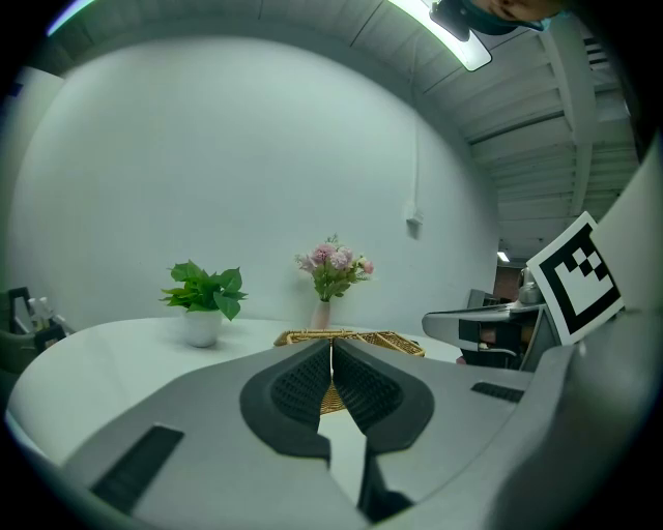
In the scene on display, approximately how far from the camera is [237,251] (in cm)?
48.6

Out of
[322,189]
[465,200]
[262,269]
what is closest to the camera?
[262,269]

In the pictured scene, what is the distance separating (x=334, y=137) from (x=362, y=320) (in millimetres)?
862

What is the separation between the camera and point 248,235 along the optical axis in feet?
1.631

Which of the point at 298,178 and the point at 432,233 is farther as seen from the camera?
the point at 432,233

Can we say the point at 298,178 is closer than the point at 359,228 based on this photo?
Yes

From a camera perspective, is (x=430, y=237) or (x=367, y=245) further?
(x=430, y=237)

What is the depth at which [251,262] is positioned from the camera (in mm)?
508

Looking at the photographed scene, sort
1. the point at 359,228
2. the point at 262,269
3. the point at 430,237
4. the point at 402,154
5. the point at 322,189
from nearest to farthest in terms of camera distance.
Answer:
the point at 262,269 → the point at 322,189 → the point at 359,228 → the point at 402,154 → the point at 430,237

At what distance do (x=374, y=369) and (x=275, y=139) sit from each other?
736 mm

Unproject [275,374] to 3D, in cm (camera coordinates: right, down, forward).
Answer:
(-2.5, 4.9, 6.0)

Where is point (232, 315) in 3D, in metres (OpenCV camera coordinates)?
(-0.194, 0.099, 0.270)

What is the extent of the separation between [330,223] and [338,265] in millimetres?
277

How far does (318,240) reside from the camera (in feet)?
1.974

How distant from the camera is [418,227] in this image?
834mm

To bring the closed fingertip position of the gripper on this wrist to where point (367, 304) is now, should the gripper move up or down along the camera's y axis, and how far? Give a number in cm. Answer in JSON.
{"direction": "down", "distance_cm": 13.6}

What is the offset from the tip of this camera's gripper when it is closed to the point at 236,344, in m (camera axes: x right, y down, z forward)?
(-0.259, 0.158, 0.242)

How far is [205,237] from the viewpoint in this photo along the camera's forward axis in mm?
438

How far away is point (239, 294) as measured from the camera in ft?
1.229

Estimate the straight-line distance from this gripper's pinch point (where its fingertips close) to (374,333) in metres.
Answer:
0.352

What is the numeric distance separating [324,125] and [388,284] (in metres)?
0.821

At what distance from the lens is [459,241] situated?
42.26 inches

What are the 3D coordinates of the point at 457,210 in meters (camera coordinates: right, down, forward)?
(1.034, -0.447, 1.048)

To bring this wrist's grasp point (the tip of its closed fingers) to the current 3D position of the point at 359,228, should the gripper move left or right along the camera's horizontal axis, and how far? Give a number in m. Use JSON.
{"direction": "right", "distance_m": 0.117}

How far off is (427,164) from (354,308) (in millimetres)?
1064

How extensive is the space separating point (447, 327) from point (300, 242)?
52.5cm

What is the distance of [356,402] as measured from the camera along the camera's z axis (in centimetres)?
7.5
